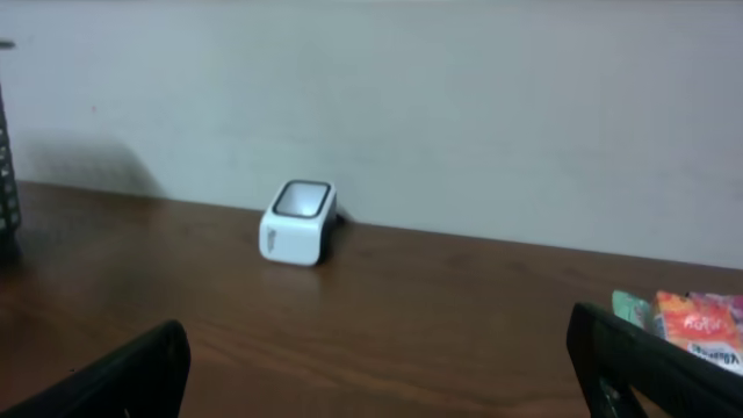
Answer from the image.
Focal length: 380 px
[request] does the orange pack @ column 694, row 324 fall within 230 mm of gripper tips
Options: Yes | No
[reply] No
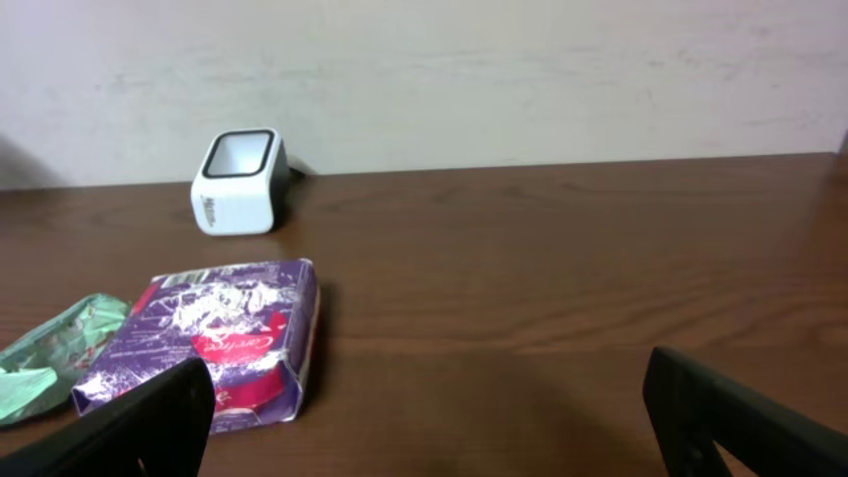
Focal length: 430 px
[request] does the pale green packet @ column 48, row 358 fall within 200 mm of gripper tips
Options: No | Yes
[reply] No
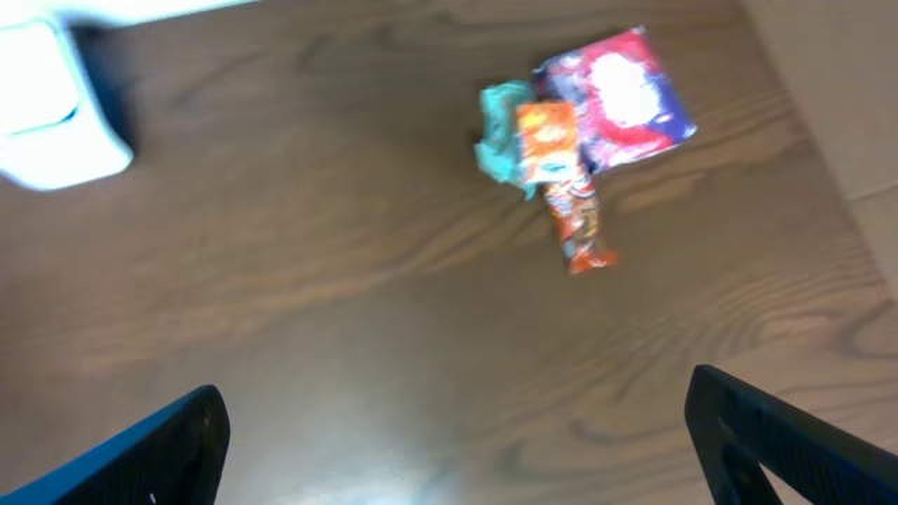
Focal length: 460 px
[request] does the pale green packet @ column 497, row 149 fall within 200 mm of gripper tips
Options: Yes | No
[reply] No
